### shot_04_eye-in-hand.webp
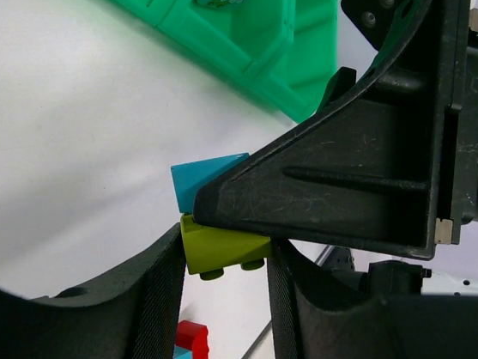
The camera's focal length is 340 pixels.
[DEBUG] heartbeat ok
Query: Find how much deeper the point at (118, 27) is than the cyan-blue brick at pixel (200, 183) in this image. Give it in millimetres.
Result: That's about 169 millimetres.
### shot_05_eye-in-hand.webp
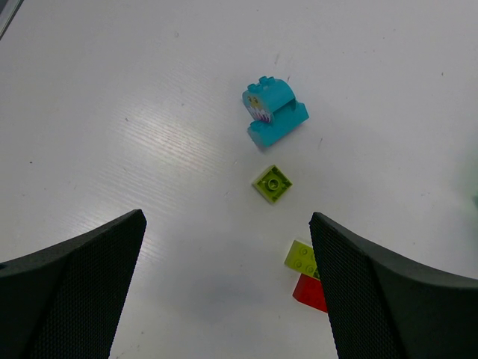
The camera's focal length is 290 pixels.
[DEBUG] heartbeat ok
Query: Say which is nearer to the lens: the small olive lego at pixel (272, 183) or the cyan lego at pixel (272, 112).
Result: The closer one is the cyan lego.
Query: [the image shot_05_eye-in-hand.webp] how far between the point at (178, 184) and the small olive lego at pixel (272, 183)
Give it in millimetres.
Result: Close to 109 millimetres.
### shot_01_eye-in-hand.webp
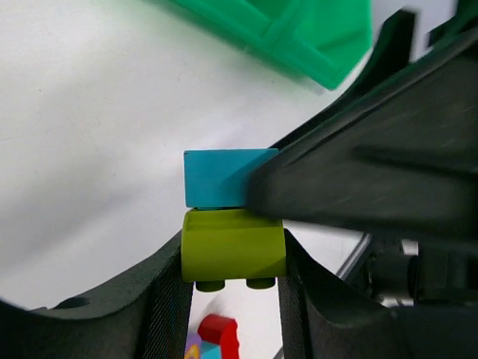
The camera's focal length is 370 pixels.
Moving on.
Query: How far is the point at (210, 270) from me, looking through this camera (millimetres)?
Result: Around 109 millimetres.
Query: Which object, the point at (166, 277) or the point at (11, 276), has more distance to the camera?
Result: The point at (11, 276) lies farther out.
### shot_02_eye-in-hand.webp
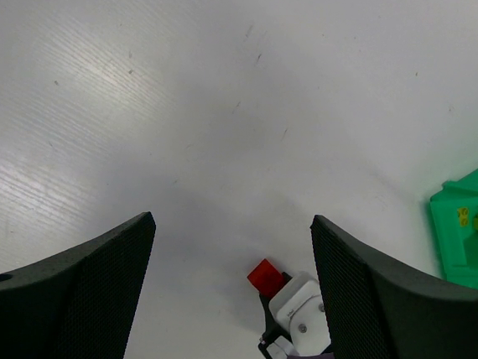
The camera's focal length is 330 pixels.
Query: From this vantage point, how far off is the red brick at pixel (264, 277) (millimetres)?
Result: Close to 378 millimetres.
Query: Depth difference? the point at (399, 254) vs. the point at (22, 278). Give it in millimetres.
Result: Something like 388 millimetres.
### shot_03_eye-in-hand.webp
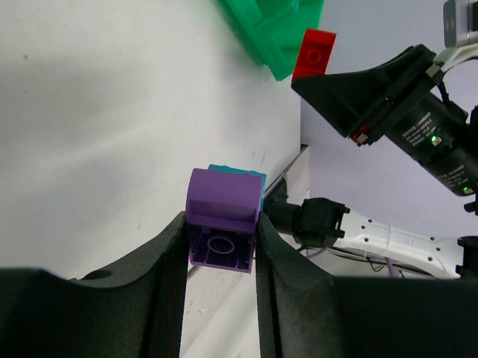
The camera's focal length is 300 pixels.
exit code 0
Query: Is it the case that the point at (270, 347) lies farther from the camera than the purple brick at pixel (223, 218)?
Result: Nope.
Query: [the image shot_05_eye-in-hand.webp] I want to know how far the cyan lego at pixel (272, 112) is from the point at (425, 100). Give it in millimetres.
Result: Straight line: 242 millimetres.
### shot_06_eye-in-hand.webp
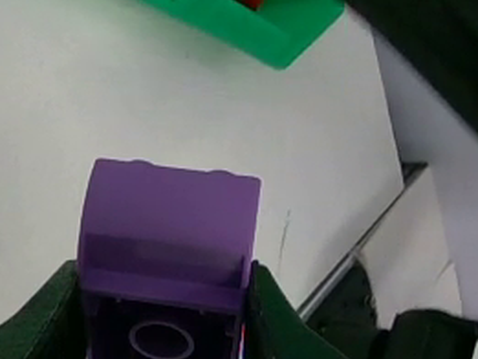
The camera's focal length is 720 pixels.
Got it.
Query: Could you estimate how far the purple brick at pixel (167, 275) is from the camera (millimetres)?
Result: 129 millimetres, roughly.
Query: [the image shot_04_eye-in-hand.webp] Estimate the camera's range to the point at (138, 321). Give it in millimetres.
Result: Roughly 74 millimetres.
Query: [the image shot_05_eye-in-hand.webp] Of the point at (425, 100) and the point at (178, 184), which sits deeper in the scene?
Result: Probably the point at (425, 100).
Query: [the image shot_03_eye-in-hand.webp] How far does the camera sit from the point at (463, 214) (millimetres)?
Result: The camera is 724 millimetres from the point at (463, 214).
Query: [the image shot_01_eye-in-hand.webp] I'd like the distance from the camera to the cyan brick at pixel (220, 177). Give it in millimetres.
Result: Depth: 120 millimetres.
